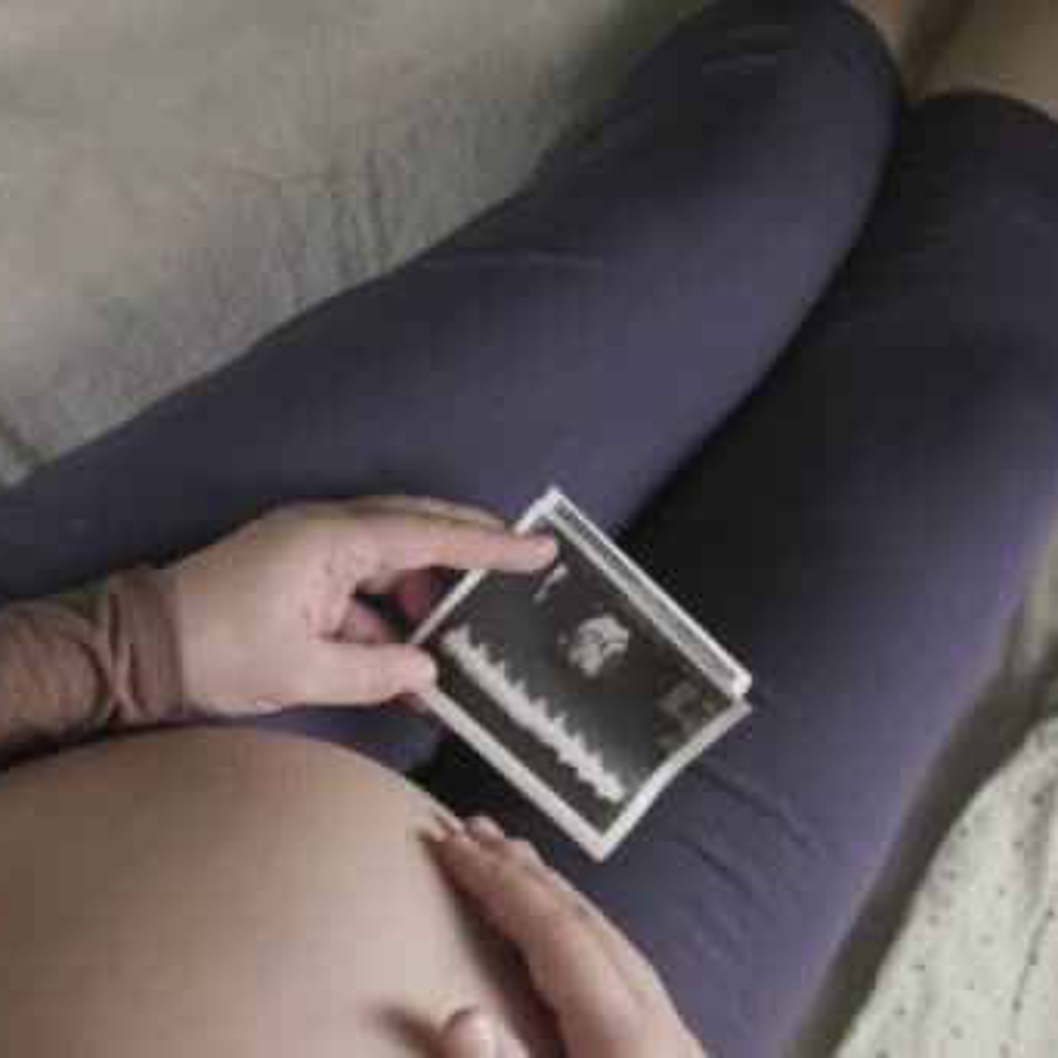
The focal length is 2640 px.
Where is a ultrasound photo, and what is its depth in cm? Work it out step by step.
Location: (580, 682)
Edge pixels: (484, 576), (669, 778)
Size in pixels = sqrt((669 - 484)**2 + (778 - 576)**2) = 274 px
True size ~ 10.0 cm
Depth = focal length * true size / size in pixels = 2640 * 10.0 / 274 = 96.4 cm
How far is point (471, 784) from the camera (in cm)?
98.5
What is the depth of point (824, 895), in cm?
95.5
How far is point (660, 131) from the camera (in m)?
1.087
